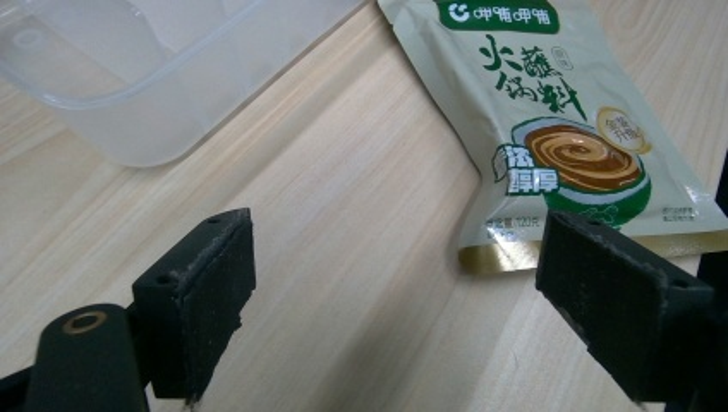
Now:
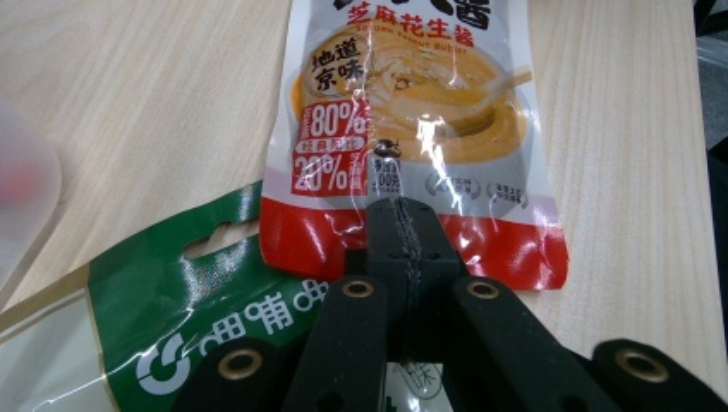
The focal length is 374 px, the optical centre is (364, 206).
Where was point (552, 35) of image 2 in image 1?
out of view
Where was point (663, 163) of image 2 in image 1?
out of view
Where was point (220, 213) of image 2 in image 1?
out of view
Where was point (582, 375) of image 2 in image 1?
on the gripper
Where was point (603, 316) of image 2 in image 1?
[668, 80]
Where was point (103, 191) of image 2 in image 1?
out of view
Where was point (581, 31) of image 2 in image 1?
out of view
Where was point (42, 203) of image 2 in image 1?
out of view
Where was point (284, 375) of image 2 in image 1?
on the gripper
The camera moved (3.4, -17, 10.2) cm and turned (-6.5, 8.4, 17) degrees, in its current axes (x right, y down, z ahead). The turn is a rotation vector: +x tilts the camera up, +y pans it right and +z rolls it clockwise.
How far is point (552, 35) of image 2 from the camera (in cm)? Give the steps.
In image 1: out of view, so can't triangulate
Depth ≈ 15.4 cm
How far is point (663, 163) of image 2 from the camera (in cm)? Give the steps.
In image 1: out of view, so can't triangulate
Depth ≈ 13.6 cm
